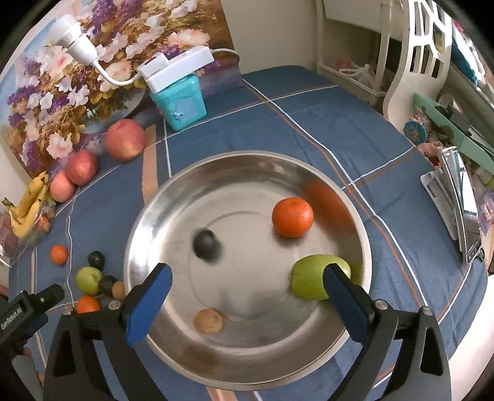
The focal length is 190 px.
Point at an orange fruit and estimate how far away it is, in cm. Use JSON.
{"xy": [292, 217], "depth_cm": 16.5}
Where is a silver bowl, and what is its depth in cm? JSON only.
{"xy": [275, 337], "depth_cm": 14.3}
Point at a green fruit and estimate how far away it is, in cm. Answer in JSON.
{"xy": [307, 270], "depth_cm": 14.0}
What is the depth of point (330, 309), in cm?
14.1
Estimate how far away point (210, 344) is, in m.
0.14
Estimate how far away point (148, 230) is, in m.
0.19
